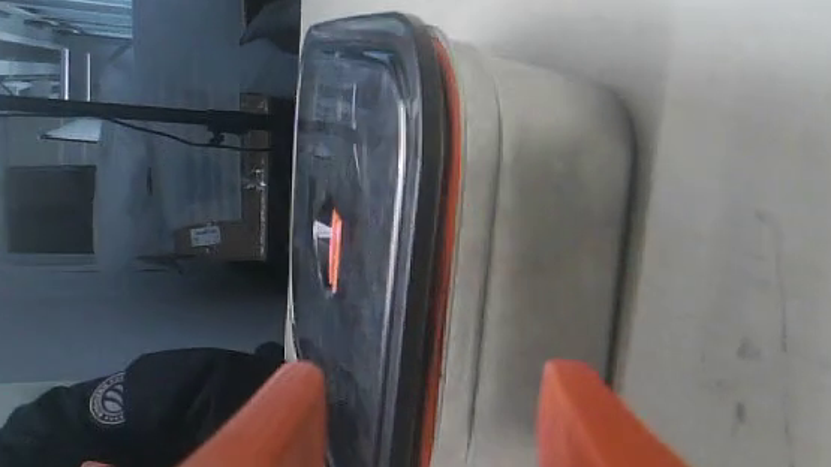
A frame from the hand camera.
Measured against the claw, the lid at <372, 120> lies left.
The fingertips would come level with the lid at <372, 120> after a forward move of 106 millimeters.
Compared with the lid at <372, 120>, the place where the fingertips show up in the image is lower.
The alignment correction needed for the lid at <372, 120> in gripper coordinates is 18 millimeters left and 25 millimeters up.
